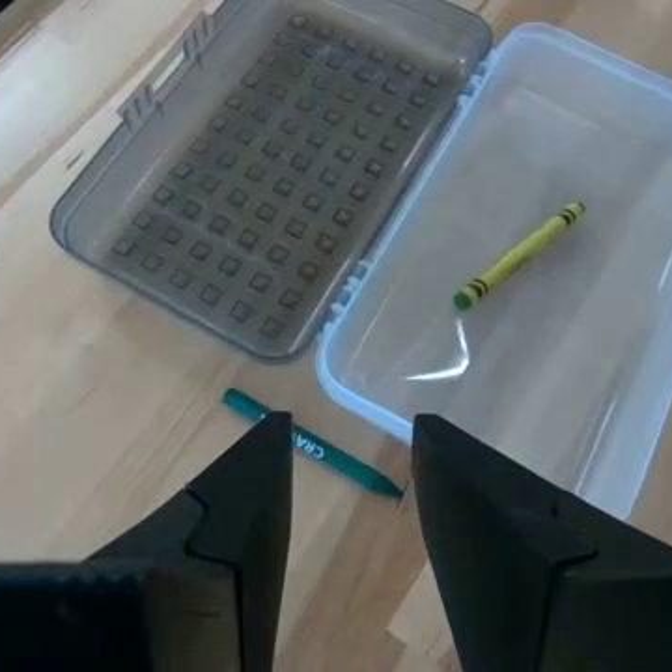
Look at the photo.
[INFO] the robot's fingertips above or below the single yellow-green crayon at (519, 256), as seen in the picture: below
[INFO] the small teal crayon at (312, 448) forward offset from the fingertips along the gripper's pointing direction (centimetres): 13.5
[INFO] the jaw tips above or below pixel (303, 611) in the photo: above
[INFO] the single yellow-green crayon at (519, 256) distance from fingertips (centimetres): 20.7
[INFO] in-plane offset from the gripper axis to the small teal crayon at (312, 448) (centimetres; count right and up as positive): -0.8, -7.8
